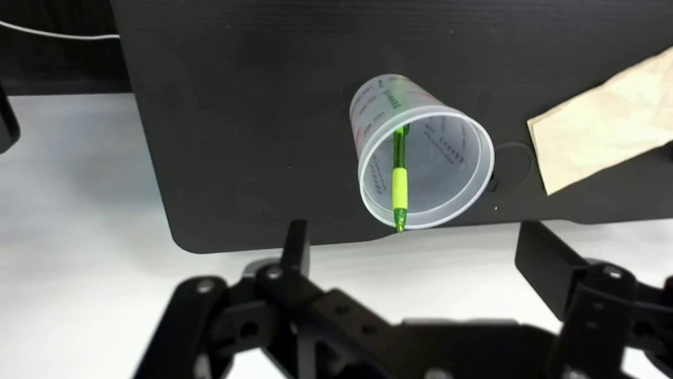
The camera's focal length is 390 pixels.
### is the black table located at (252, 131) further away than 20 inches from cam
nope

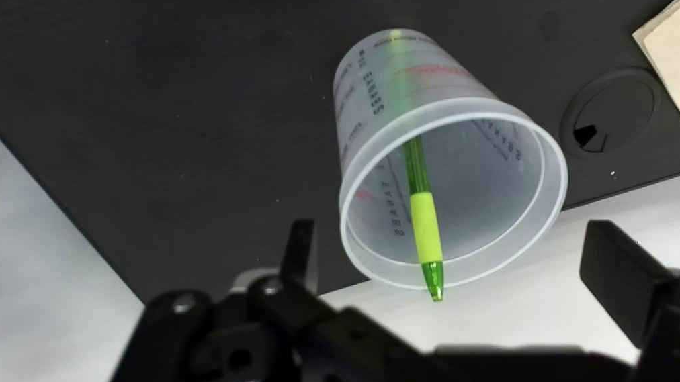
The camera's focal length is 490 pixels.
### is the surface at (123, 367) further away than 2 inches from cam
yep

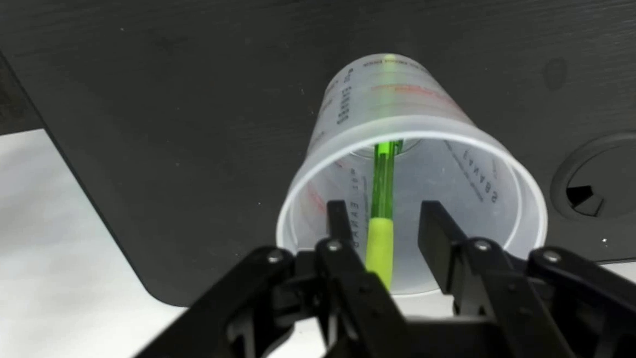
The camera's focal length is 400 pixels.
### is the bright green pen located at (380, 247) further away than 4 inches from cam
yep

